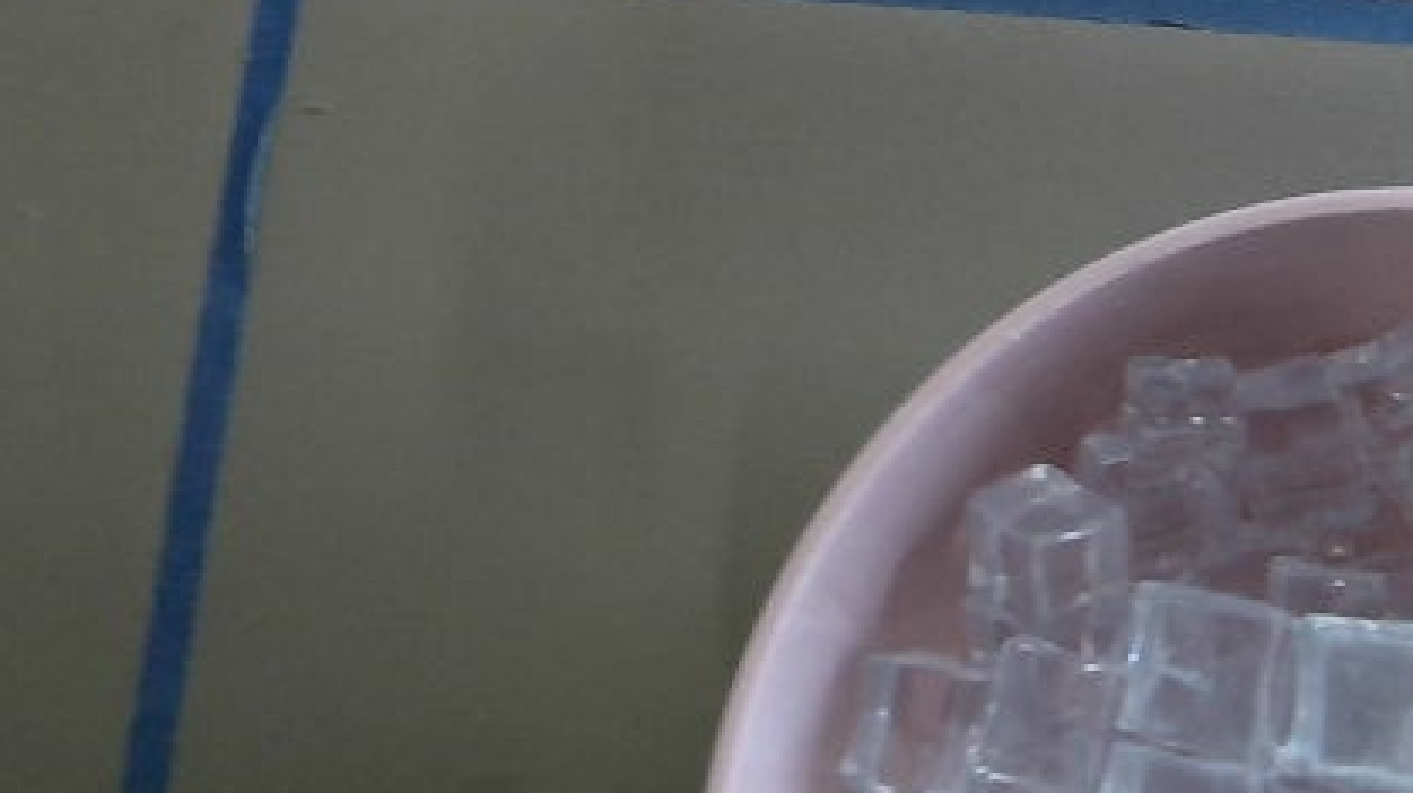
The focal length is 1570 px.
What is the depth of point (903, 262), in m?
0.33
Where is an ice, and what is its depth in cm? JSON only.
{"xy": [1380, 686], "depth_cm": 24.7}
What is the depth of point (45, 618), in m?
0.32
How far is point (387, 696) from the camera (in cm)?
31.9
